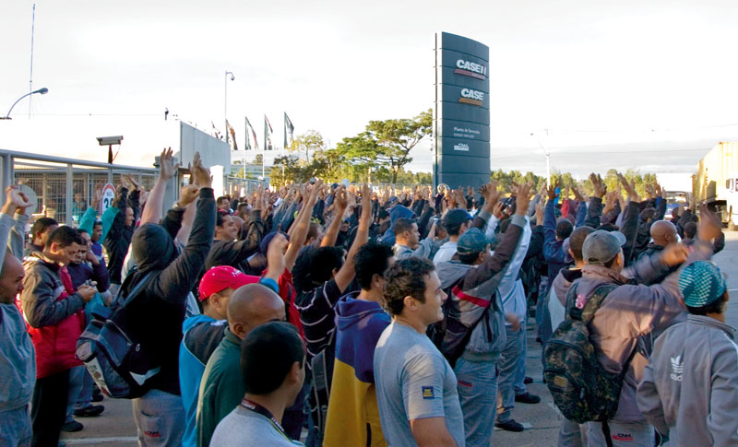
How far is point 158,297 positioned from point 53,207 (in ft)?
15.9

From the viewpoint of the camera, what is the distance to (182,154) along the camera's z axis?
26141mm

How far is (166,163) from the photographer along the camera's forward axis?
15.6 ft

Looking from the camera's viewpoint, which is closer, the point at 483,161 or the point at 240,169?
the point at 483,161

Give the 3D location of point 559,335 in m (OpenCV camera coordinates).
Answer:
(1.15, 0.68, 3.66)

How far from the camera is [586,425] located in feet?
12.5

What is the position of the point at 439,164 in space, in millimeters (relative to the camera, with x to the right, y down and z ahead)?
(3089, -2584, 26438)

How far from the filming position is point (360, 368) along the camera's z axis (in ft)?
10.5

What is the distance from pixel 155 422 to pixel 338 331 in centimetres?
119

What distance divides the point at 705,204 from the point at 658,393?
2.28 meters

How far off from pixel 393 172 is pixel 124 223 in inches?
1669

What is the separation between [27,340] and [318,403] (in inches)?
75.9

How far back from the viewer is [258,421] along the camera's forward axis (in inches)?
79.3

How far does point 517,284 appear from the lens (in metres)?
6.21

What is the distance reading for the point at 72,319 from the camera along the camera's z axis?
499 cm

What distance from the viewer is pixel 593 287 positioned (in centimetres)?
374

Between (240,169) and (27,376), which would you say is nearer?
(27,376)

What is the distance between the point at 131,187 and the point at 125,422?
3.23 meters

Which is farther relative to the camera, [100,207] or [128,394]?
[100,207]

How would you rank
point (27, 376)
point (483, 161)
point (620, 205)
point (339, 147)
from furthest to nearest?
point (339, 147) → point (483, 161) → point (620, 205) → point (27, 376)

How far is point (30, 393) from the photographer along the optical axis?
3.82 metres

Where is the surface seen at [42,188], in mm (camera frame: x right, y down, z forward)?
(-3887, -418, 7199)

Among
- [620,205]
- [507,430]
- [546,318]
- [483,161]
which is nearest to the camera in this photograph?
[507,430]
